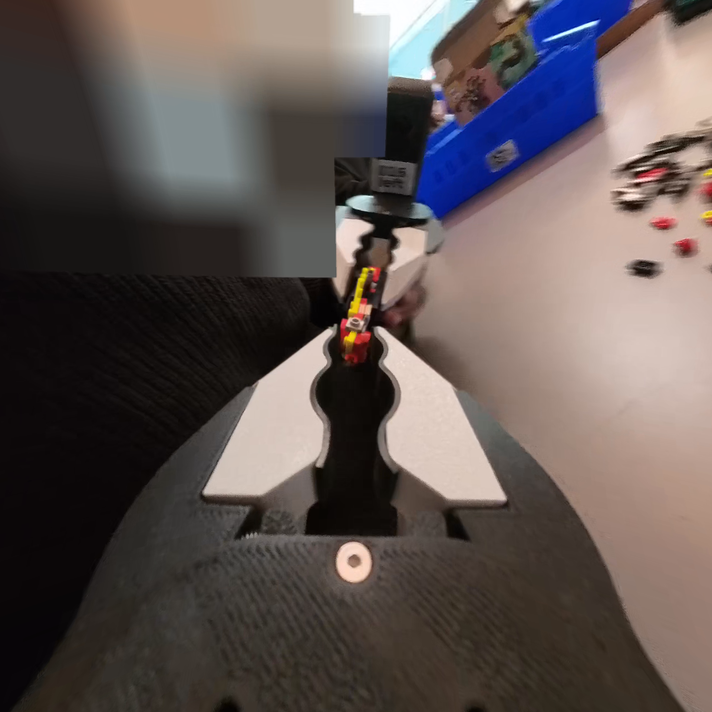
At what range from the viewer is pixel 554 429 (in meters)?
0.176

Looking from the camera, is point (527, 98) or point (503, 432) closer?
point (503, 432)

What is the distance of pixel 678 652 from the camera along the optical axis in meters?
0.101

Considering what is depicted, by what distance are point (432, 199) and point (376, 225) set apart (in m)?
0.359

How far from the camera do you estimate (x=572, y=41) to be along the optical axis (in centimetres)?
44.2

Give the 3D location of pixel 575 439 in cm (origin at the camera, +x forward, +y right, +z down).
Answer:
(16.6, 12.2, 4.6)

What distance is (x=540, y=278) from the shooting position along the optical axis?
0.274 metres

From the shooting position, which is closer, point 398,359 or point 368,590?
point 368,590

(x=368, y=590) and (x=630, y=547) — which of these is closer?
(x=368, y=590)

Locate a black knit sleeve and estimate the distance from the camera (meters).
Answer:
(154,366), 0.160 meters

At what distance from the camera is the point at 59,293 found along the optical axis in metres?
0.135

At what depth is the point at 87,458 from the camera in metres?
0.132

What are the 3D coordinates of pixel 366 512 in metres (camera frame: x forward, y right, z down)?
(0.184, 0.006, 0.096)

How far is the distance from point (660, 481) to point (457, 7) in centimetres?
592.3

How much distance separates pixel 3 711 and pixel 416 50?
19.251ft

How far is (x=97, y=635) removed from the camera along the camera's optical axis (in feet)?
0.148

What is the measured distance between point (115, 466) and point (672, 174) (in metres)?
0.441

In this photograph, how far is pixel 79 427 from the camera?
132 mm
